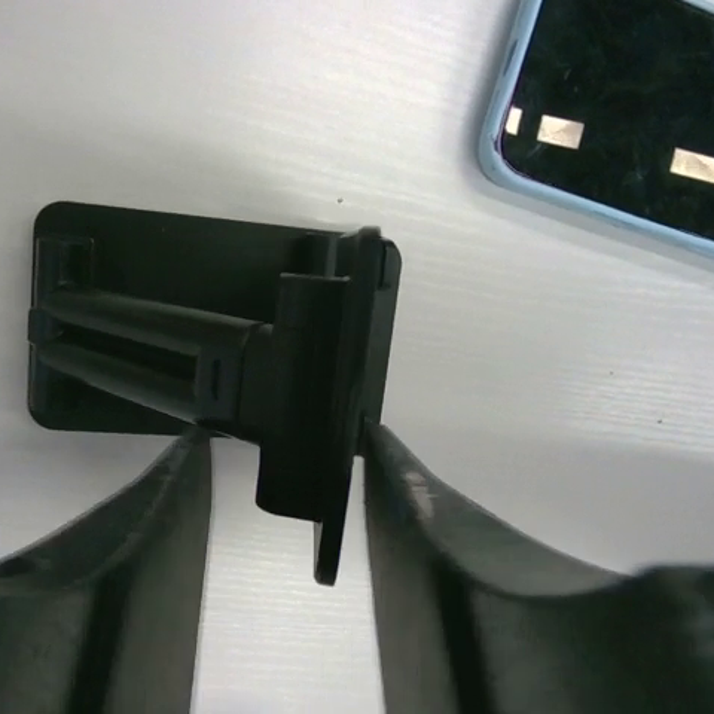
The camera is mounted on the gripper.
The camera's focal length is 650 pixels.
For alignment with the phone at (674, 122), the direction of travel is right.
The approach-axis offset between the TCP and the phone at (674, 122) is 0.118 m.
